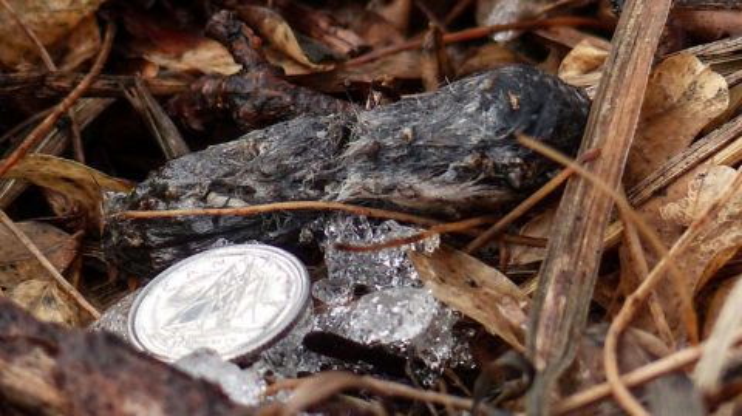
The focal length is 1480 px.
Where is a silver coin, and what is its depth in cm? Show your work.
Position in the image: (220, 303)
Opposite edges: (129, 328), (308, 279)
Size in pixels = sqrt((308 - 129)**2 + (328 - 279)**2) = 186 px
Actual size ~ 1.8 cm
Depth = focal length * actual size / size in pixels = 1480 * 1.8 / 186 = 14.3 cm
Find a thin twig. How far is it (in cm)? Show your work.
Position in the image: (277, 208)
Opposite edges: (116, 214), (438, 223)
Size in pixels = sqrt((438 - 116)**2 + (223 - 214)**2) = 322 px
Actual size ~ 3.2 cm
Depth = focal length * actual size / size in pixels = 1480 * 3.2 / 322 = 14.7 cm
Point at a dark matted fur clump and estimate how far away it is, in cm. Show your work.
Position in the image: (360, 164)
Opposite edges: (110, 225), (588, 109)
Size in pixels = sqrt((588 - 110)**2 + (225 - 109)**2) = 492 px
Actual size ~ 4.9 cm
Depth = focal length * actual size / size in pixels = 1480 * 4.9 / 492 = 14.7 cm
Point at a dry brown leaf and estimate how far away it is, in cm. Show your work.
Position in the image: (674, 113)
Opposite edges: (626, 186), (705, 65)
Size in pixels = sqrt((705 - 626)**2 + (186 - 65)**2) = 145 px
Actual size ~ 1.4 cm
Depth = focal length * actual size / size in pixels = 1480 * 1.4 / 145 = 14.3 cm
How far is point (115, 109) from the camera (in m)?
0.176
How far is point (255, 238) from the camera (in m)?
0.150
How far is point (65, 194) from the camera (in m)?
0.164
